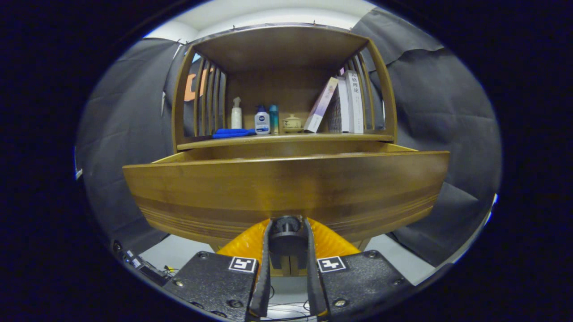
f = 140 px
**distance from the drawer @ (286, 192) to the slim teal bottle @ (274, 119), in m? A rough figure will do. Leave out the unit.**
0.51

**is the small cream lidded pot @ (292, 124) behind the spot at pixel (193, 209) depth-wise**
Yes.

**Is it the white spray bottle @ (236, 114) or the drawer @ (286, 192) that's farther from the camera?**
white spray bottle

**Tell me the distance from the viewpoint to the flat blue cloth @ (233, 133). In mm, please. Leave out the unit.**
469

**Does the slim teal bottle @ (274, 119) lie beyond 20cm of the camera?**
Yes.

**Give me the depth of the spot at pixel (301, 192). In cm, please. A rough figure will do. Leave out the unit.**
13

